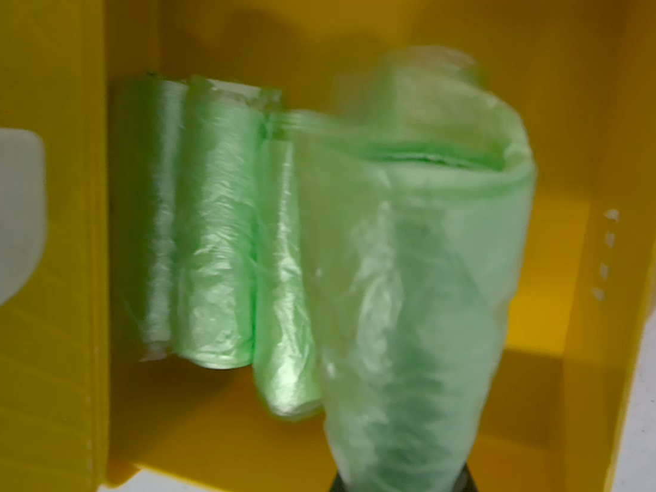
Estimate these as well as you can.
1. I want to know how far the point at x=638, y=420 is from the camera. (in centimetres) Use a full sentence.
The point at x=638, y=420 appears at a camera distance of 14.0 cm.
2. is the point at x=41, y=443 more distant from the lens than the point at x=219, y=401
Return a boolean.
False
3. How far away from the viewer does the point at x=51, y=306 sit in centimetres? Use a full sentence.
The point at x=51, y=306 is at a depth of 12.4 cm.
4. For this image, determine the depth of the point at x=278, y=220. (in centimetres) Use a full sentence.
The distance between the camera and the point at x=278, y=220 comes out to 14.7 cm.
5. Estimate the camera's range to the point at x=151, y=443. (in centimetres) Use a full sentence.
From the lens, the point at x=151, y=443 is about 16.9 cm away.
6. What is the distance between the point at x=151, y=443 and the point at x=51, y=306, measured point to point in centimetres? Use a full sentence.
The distance of the point at x=151, y=443 from the point at x=51, y=306 is about 7.1 cm.
